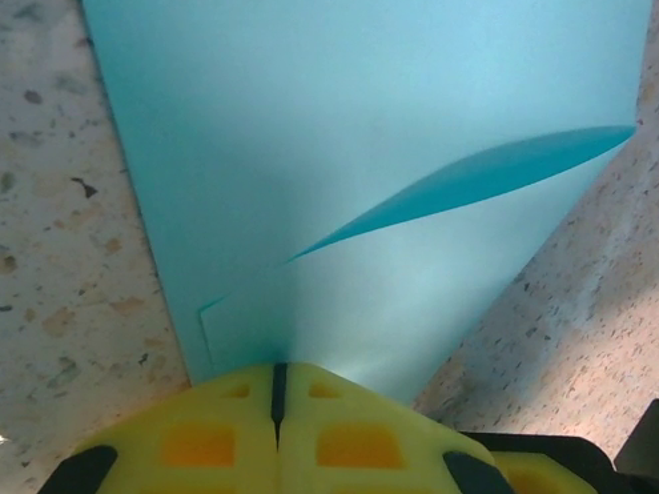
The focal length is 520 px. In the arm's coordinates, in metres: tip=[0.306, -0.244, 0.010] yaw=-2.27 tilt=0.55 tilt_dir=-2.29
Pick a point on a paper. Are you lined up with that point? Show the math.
Paper: pixel (378, 55)
Spot straight below the gripper: (273, 383)
Offset right in the picture ~ 0.017 m
Offset up in the picture ~ 0.057 m
Picture right, in the arm's axes = (cos(yaw), sin(yaw)) = (cos(-2.27), sin(-2.27)) = (-0.644, -0.765)
Picture up, in the arm's axes = (-sin(yaw), cos(yaw)) = (0.765, -0.644)
Move = offset right * picture right + offset up * picture up = 0.017 * (-0.644, -0.765) + 0.057 * (0.765, -0.644) = (0.033, -0.050) m
Target = tip + move = (0.306, -0.244) + (0.033, -0.050) = (0.339, -0.294) m
Distance to move = sqrt(0.033**2 + (-0.050)**2) = 0.060 m
Lined up (within 0.02 m)? 0.060 >= 0.02, so no
